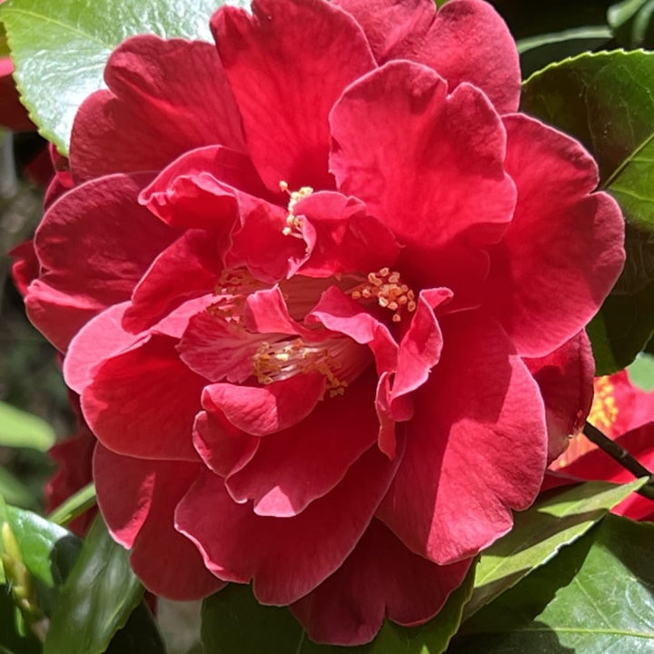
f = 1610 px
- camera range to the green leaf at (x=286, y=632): 30.1 cm.
